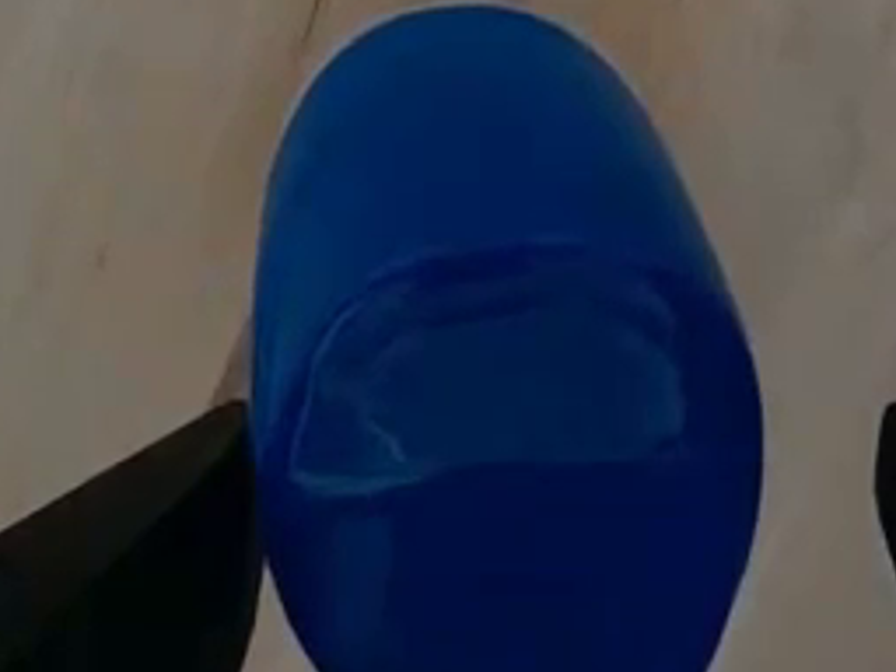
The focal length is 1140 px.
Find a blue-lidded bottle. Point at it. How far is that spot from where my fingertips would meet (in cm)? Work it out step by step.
Where the fingertips would meet: pixel (592, 462), depth ≈ 11.0 cm
Blue-lidded bottle: pixel (505, 390), depth ≈ 8.5 cm
Forward = object depth − fingertip depth = 8.5 − 11.0 = -2.5 cm
Right of the fingertips ≈ -0.9 cm
Down from the fingertips ≈ -1.0 cm
Distance = √(forward² + right² + down²) = √((-2.5)² + (-0.9)² + (-1.0)²) = 2.8 cm
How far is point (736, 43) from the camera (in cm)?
16.9
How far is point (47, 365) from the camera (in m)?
0.172
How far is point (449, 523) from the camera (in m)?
0.085
